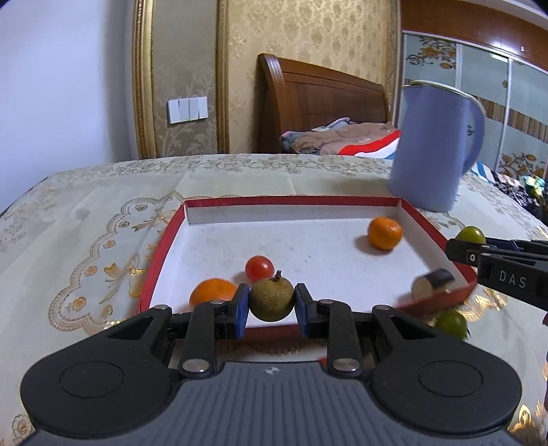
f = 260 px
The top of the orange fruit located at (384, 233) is 0.04 m above the work surface.
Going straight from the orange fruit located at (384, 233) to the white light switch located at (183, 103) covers 0.86 m.
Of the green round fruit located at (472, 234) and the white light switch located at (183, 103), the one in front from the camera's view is the green round fruit.
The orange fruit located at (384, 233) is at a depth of 0.28 m.
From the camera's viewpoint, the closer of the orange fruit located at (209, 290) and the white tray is the orange fruit.
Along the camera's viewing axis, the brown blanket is 1.10 m out.
